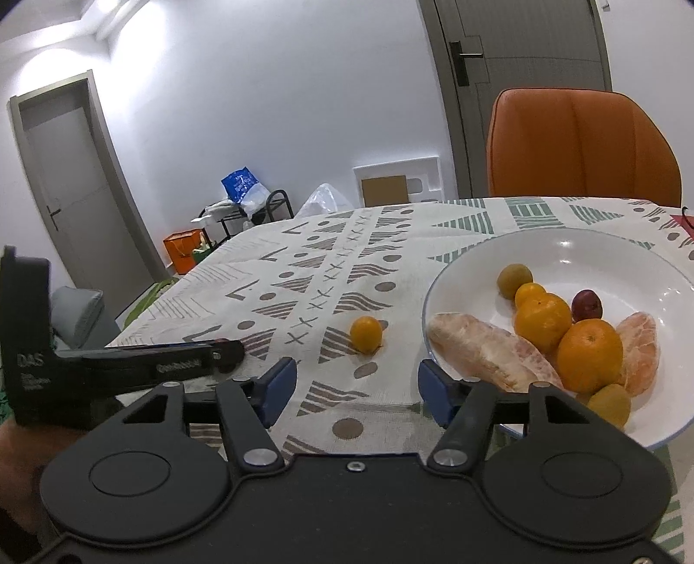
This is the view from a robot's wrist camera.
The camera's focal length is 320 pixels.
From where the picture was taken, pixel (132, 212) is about 2.133 m away.
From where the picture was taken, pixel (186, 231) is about 2.331 m away.
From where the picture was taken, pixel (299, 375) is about 0.229 m away.
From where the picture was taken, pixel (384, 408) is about 0.185 m away.
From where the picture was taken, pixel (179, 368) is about 0.156 m away.
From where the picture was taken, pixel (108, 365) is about 0.129 m away.
